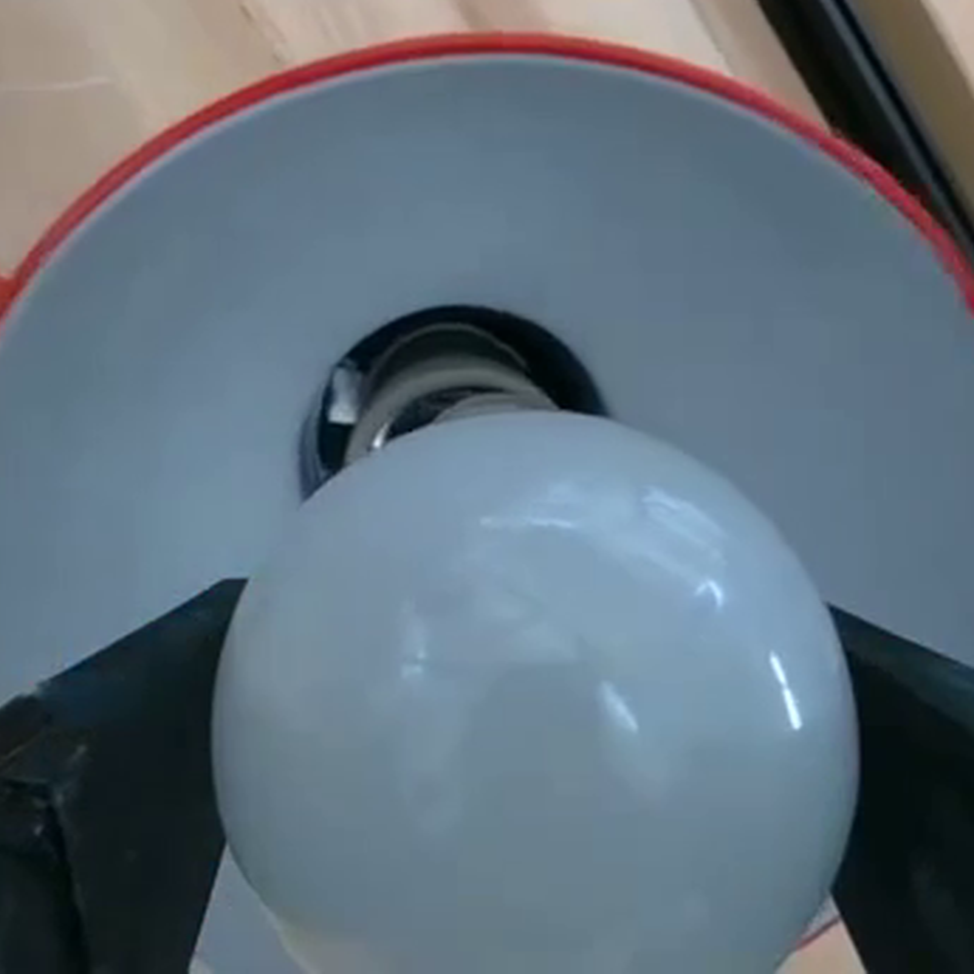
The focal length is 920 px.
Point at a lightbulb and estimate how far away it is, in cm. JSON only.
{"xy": [534, 684], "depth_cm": 7.2}
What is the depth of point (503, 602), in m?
0.073
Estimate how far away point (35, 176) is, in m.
0.205
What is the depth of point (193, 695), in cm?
8.2
